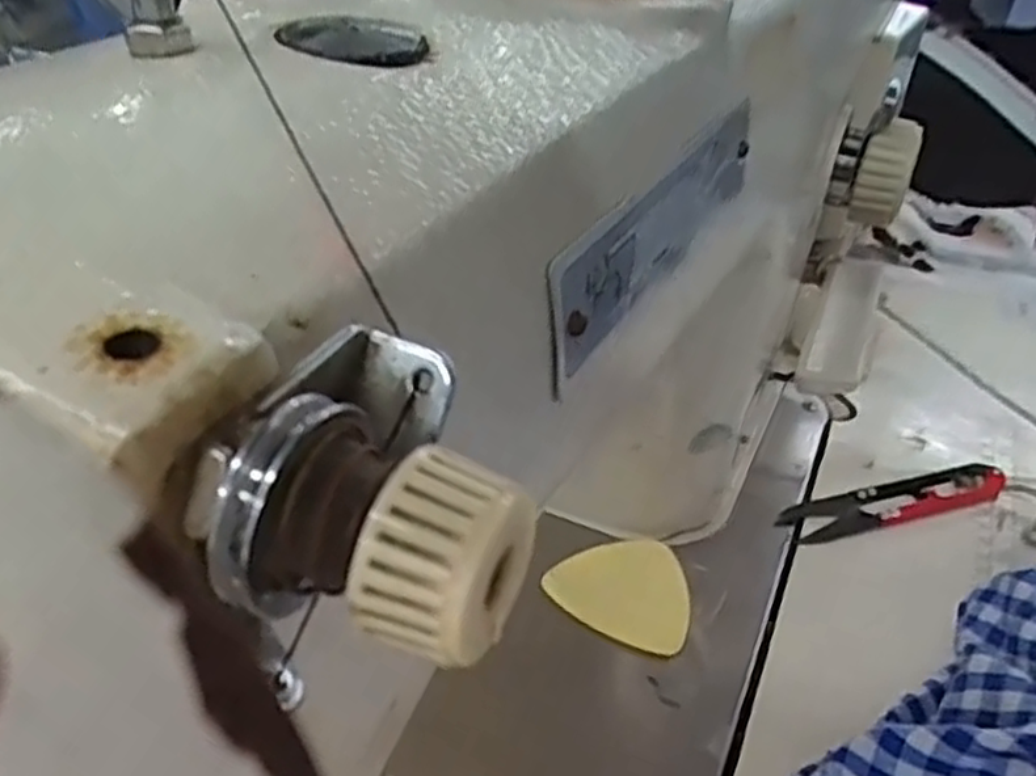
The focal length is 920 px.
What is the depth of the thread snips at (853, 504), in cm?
40.0
